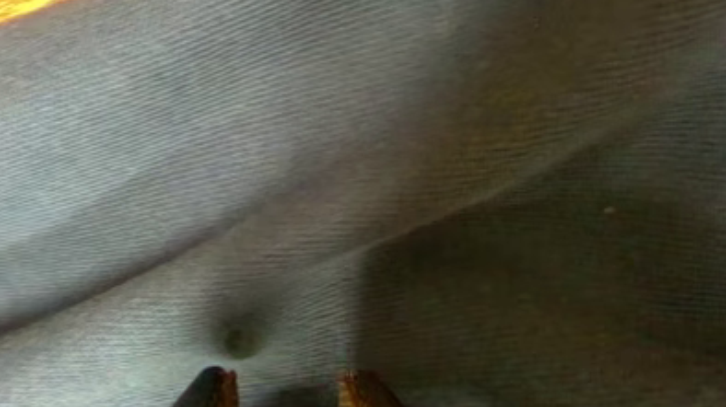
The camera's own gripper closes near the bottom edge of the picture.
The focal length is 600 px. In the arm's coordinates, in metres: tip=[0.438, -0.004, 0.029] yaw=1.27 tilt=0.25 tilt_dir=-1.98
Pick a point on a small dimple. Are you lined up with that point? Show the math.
Small dimple: pixel (240, 337)
Spot straight below the gripper: (301, 354)
Error right in the picture ≈ -0.011 m
Error up in the picture ≈ 0.000 m
Picture right, in the arm's axes = (cos(yaw), sin(yaw)) = (cos(1.27), sin(1.27)) = (0.296, 0.955)
Picture up, in the arm's axes = (-sin(yaw), cos(yaw)) = (-0.955, 0.296)
Move = error right × picture right + error up × picture up = -0.011 × (0.296, 0.955) + 0.000 × (-0.955, 0.296) = (-0.003, -0.011) m
Target = tip + move = (0.438, -0.004) + (-0.003, -0.011) = (0.435, -0.015) m
Distance to move = √((-0.003)² + (-0.011)²) = 0.011 m
Lined up (within 0.02 m)? 0.011 < 0.02, so yes
